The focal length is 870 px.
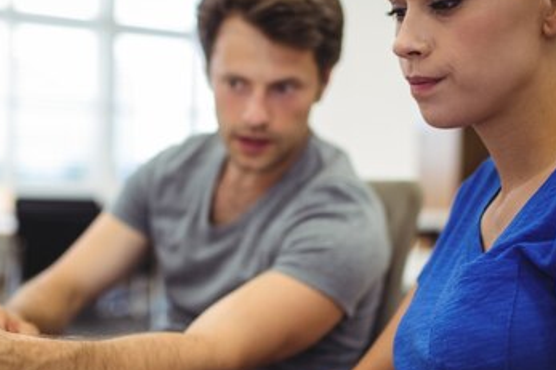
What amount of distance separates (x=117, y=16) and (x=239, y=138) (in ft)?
19.4

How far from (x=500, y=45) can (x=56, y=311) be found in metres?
1.08

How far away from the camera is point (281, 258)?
1.35 metres

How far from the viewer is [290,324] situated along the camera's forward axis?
4.18ft

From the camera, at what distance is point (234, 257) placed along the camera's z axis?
4.96ft

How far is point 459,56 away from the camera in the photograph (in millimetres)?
868

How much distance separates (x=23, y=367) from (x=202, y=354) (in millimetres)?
310

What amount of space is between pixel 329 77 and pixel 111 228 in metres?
0.52

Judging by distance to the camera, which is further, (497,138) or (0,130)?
(0,130)

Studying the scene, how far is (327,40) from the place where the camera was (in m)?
1.57

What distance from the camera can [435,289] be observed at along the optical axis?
3.22ft

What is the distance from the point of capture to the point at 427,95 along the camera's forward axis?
2.93 feet

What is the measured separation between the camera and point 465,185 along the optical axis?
113cm

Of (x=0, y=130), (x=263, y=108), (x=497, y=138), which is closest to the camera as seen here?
(x=497, y=138)

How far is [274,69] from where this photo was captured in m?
1.54

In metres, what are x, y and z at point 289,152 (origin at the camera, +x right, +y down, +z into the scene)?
(0.02, -0.06, 1.57)

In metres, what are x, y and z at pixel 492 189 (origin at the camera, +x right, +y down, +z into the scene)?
(0.25, 0.01, 1.04)

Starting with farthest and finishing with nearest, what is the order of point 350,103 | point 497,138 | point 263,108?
1. point 350,103
2. point 263,108
3. point 497,138

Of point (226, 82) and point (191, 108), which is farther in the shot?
point (191, 108)

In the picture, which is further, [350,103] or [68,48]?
[68,48]

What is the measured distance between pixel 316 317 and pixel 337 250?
110 mm

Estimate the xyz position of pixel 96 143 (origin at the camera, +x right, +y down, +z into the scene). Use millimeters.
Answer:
(-1503, -349, 7143)

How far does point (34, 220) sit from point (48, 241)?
0.13 meters
